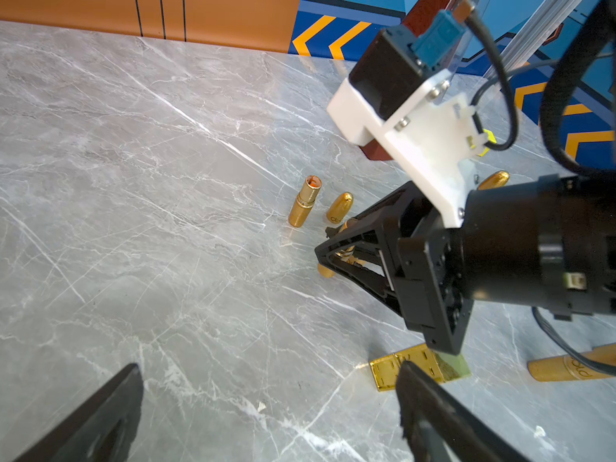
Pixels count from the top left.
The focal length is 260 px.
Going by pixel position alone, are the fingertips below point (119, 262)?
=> yes
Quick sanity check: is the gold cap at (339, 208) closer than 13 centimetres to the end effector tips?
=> no
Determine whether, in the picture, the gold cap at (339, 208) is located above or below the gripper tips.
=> above
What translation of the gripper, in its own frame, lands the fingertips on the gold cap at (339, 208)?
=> right by 7.4 centimetres, down by 2.4 centimetres, forward by 20.2 centimetres
